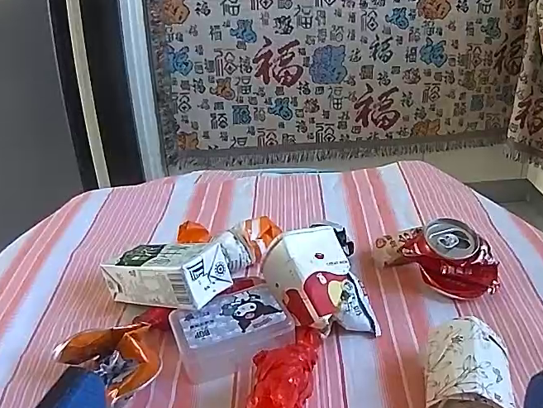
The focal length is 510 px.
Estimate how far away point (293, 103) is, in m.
1.216
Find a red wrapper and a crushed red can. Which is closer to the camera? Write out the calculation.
Red wrapper: pixel (279, 388), depth ≈ 30.9 cm
Crushed red can: pixel (451, 260), depth ≈ 43.5 cm
Compare the depths: 30.9 < 43.5
Closer: red wrapper
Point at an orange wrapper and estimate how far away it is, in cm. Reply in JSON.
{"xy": [112, 355], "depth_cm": 32.6}
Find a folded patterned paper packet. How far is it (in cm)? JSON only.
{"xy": [472, 376], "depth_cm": 31.7}
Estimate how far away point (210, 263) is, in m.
0.397
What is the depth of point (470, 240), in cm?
45.3
